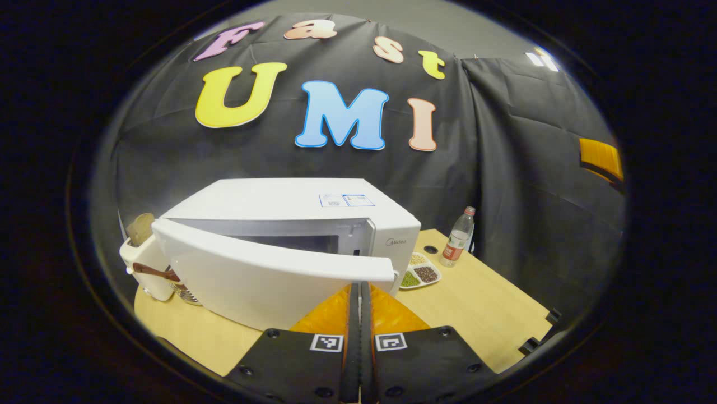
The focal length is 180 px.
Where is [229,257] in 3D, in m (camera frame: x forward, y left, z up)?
(0.128, 0.120, -0.055)

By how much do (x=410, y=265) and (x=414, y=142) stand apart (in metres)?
0.61

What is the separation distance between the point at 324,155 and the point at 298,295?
59.6cm

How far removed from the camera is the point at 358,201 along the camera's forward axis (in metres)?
0.33

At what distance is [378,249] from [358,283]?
4.59 inches

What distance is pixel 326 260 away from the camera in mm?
152

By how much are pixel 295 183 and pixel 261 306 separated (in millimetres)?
334

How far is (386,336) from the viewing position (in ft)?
0.20

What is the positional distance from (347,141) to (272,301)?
653 mm

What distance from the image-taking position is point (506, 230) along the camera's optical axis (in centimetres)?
71.1

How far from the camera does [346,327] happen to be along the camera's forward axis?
0.08 m

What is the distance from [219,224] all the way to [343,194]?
0.24 meters

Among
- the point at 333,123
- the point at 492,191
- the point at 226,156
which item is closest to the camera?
the point at 226,156

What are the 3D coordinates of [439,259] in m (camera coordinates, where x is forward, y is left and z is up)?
(0.579, -0.290, -0.221)

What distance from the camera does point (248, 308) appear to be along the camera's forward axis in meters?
0.15

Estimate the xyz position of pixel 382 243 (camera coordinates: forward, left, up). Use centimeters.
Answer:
(25.3, -3.3, -6.3)

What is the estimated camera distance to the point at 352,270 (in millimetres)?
146

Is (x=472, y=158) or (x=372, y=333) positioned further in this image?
(x=472, y=158)

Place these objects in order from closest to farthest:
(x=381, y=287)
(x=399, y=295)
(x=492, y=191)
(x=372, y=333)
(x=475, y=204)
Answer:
(x=372, y=333) → (x=381, y=287) → (x=399, y=295) → (x=492, y=191) → (x=475, y=204)

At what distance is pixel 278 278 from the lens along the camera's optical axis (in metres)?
0.14

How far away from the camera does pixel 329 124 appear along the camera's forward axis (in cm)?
61.2

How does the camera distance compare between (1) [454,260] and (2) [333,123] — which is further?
(2) [333,123]

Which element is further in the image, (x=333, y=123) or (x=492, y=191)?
(x=492, y=191)
